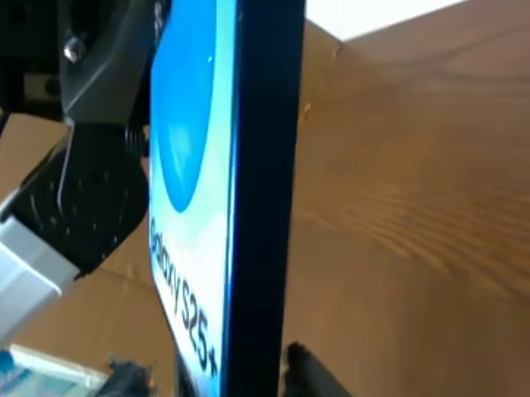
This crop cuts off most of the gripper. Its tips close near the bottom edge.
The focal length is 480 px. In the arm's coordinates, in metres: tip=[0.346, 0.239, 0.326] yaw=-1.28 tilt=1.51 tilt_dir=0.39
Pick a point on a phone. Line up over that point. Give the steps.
Phone: pixel (229, 52)
Going straight down, the gripper lands: right of the image
Error right in the image ≈ 0.059 m, ignoring height (the point only appears left of the landing spot because of the viewpoint)
Error up in the image ≈ -0.002 m
Image right, in the arm's axes = (cos(yaw), sin(yaw)) = (cos(-1.28), sin(-1.28)) = (0.287, -0.958)
Image up, in the arm's axes = (-sin(yaw), cos(yaw)) = (0.958, 0.287)
Move = error right × image right + error up × image up = 0.059 × (0.287, -0.958) + (-0.002) × (0.958, 0.287) = (0.015, -0.057) m
Target = tip + move = (0.346, 0.239) + (0.015, -0.057) = (0.361, 0.182) m
Distance to move = √(0.015² + (-0.057)²) = 0.059 m
Lined up before moving (within 0.02 m)? 0.059 ≥ 0.02, so no
